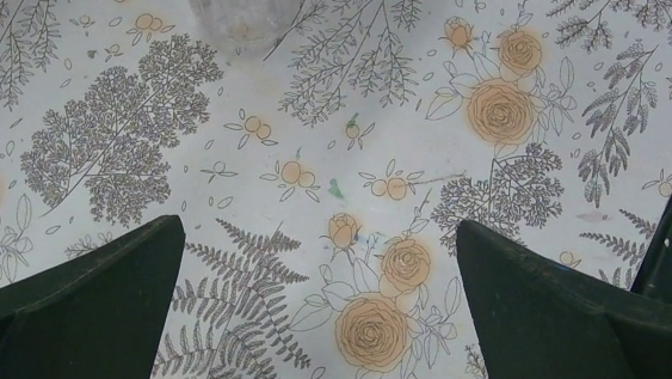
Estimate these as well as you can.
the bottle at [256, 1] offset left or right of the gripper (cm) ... left 4
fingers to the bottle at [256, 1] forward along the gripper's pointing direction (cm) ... 15
